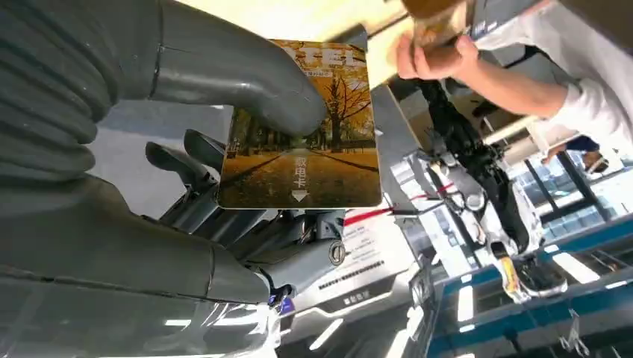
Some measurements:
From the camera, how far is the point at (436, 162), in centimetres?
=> 188.6
